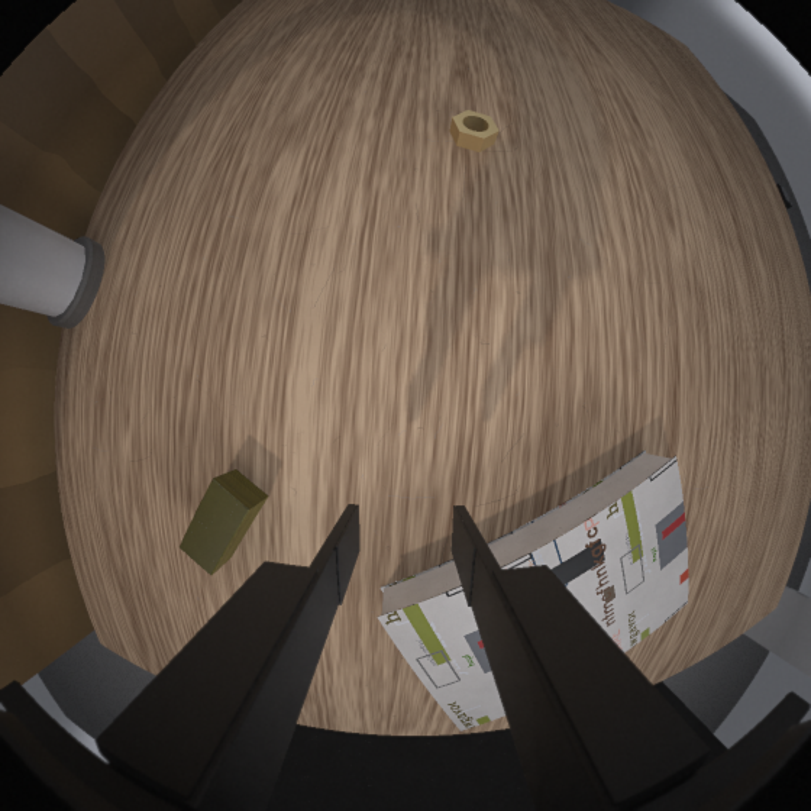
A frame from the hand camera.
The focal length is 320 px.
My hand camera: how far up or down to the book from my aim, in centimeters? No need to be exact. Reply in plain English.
In the gripper frame, the book's up/down displacement from the approach line is 4 centimeters down.

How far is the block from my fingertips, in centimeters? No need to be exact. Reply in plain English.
Measured from the fingertips, the block is 11 centimeters away.

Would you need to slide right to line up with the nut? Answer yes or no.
Yes

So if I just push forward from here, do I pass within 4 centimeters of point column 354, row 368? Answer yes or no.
No

